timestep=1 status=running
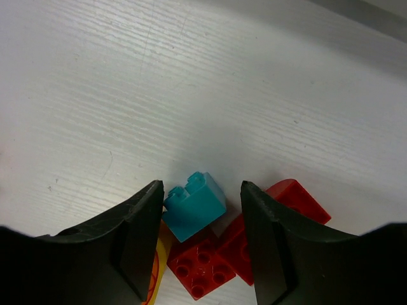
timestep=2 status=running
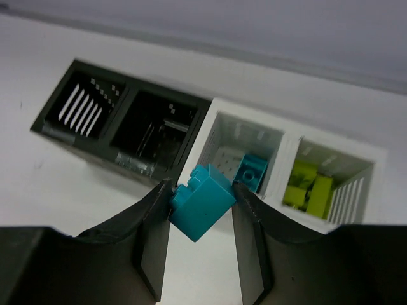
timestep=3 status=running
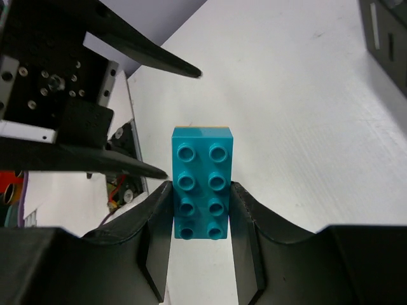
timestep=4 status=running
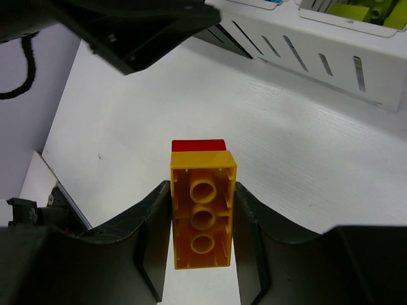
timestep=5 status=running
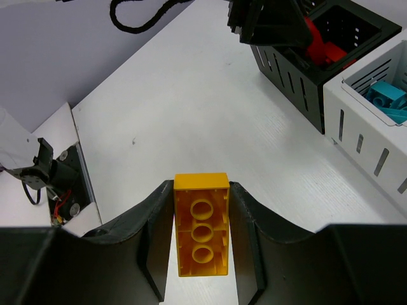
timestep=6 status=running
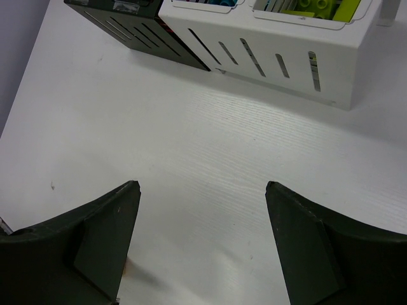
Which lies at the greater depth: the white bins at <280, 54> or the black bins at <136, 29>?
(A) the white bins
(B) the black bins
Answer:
(B)
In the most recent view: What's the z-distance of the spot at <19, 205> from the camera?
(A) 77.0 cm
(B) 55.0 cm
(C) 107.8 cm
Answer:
(B)
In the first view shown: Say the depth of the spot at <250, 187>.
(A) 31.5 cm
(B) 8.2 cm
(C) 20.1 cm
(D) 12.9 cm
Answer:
(D)
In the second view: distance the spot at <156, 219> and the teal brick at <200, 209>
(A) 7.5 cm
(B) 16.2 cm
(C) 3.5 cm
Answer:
(C)
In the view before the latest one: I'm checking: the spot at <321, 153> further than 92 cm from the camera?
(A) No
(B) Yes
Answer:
(A)
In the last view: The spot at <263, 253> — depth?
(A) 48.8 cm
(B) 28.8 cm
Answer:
(B)
